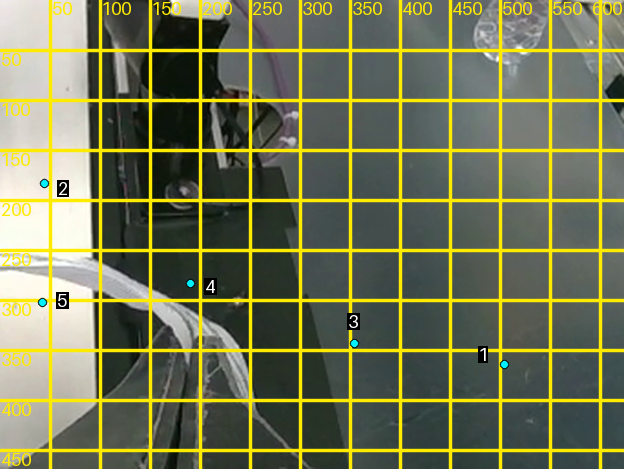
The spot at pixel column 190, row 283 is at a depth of 544 mm.
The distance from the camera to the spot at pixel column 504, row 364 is 573 mm.
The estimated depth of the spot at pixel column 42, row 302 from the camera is 505 mm.
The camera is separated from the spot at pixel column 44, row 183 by 565 mm.
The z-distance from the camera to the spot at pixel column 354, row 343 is 552 mm.
